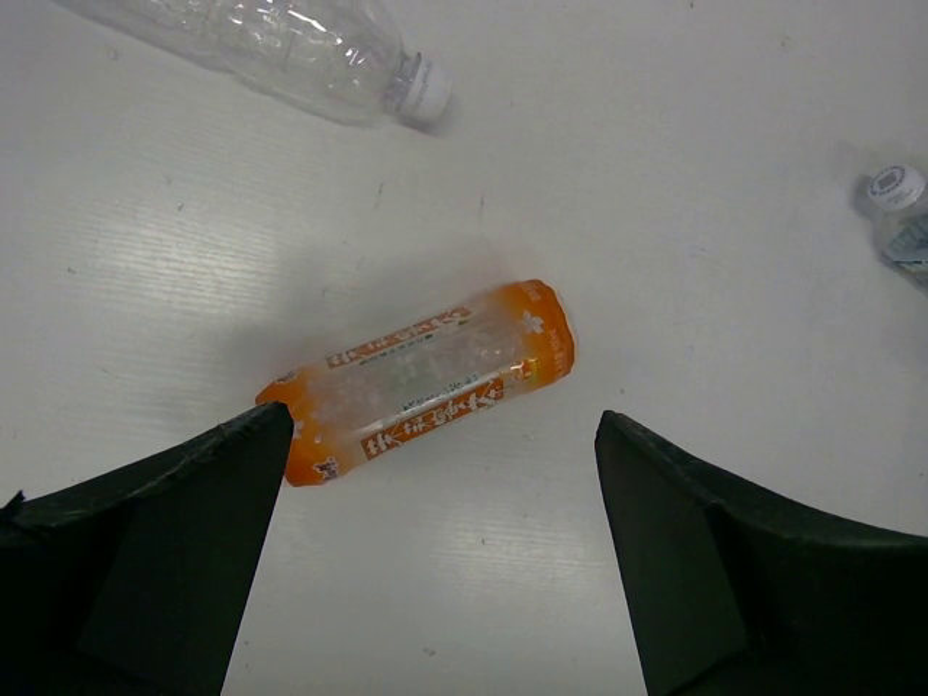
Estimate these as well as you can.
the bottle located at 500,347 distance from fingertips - 0.159 m
